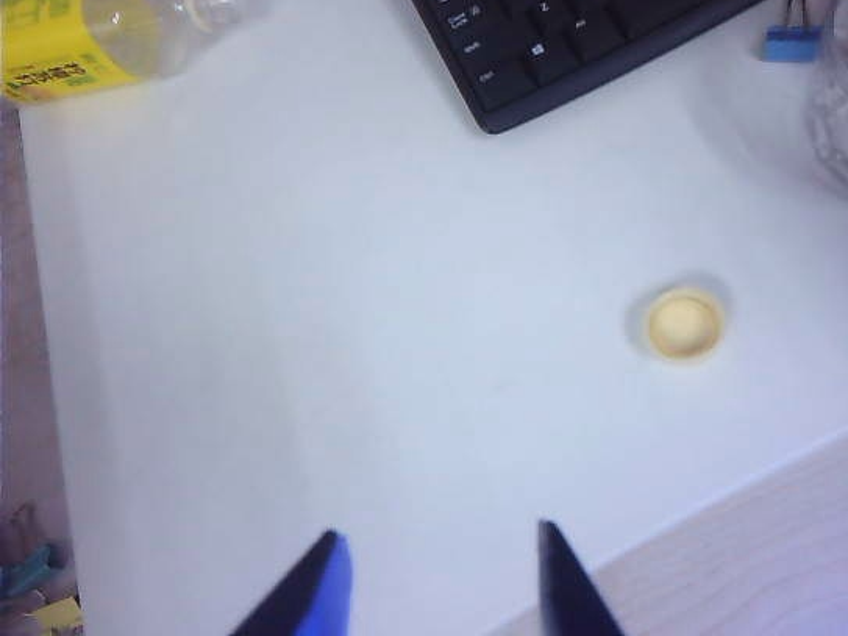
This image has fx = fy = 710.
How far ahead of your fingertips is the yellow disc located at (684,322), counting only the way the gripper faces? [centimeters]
18.9
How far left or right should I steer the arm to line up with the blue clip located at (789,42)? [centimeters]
right by 13.6
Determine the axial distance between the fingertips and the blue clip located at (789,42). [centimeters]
27.8
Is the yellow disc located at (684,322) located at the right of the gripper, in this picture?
yes
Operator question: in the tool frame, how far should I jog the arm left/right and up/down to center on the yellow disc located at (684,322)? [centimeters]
right by 8.1; down by 9.0
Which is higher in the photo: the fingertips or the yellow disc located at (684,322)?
the yellow disc located at (684,322)
